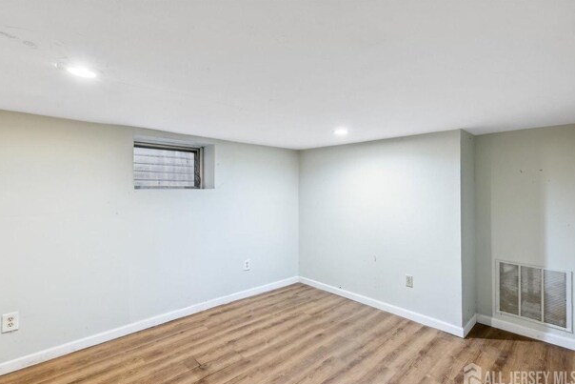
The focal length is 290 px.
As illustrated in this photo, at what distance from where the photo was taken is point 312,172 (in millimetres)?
4150

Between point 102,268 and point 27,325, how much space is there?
62cm

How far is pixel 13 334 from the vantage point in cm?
216

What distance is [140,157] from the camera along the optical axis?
3.09 meters

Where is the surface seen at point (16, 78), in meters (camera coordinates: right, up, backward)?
(-1.44, 0.60, -1.52)

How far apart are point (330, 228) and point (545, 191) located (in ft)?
7.32

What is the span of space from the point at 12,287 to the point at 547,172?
15.0 feet

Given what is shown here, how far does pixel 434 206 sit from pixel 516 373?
147 cm

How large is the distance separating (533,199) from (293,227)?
9.03 feet

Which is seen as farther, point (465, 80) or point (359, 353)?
point (359, 353)

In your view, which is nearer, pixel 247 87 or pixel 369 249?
pixel 247 87

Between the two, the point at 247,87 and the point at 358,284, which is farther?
the point at 358,284

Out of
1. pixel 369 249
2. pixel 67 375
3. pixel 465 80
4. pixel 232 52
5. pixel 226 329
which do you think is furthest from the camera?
pixel 369 249

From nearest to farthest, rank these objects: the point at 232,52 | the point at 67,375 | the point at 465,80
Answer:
the point at 232,52 < the point at 465,80 < the point at 67,375

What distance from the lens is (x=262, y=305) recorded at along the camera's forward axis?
3.44m

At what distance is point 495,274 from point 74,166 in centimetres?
411

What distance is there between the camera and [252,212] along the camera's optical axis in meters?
3.79

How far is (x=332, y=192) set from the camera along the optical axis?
389cm

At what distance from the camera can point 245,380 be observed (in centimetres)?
209

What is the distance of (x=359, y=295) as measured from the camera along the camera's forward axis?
3589 mm

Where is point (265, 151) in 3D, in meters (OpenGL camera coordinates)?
(-0.30, 0.54, -3.92)

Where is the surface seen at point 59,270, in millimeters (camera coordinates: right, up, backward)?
(-1892, -649, -2357)

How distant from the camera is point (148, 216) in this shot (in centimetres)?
288
